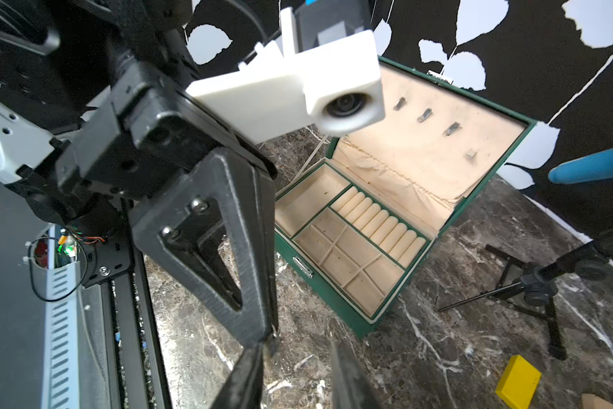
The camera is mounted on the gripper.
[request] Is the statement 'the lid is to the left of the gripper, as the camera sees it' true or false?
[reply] False
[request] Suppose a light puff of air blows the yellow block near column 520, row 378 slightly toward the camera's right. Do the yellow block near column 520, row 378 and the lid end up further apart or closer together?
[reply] Further apart
